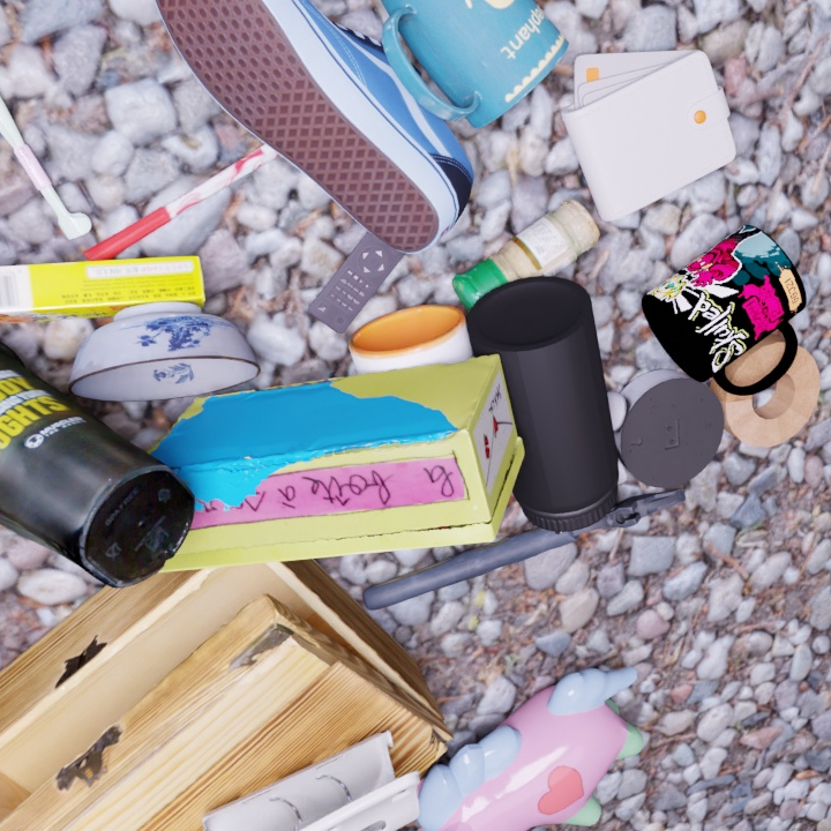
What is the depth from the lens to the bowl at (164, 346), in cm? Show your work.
Edges: (70, 373), (256, 357)
Physical size across the line of sight: about 11.9 cm
Apparent size = sqrt((256 - 70)^2 + (373 - 357)^2) = 187 px
Focal length: about 1060 px
Depth = focal length * physical size / apparent size = 1060 * 11.9 / 187 = 67.5 cm
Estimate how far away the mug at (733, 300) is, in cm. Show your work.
Edges: (674, 363), (799, 274)
Physical size across the line of sight: about 12.0 cm
Apparent size = sqrt((799 - 674)^2 + (363 - 274)^2) = 153 px
Depth = focal length * physical size / apparent size = 1060 * 12.0 / 153 = 83.1 cm
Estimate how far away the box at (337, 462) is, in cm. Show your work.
Edges: (154, 455), (514, 417)
Physical size across the line of sight: about 22.7 cm
Apparent size = sqrt((514 - 154)^2 + (455 - 417)^2) = 362 px
Depth = focal length * physical size / apparent size = 1060 * 22.7 / 362 = 66.5 cm
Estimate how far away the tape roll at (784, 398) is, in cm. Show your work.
Edges: (727, 430), (815, 361)
Physical size across the line of sight: about 9.6 cm
Apparent size = sqrt((815 - 727)^2 + (430 - 361)^2) = 112 px
Depth = focal length * physical size / apparent size = 1060 * 9.6 / 112 = 90.9 cm
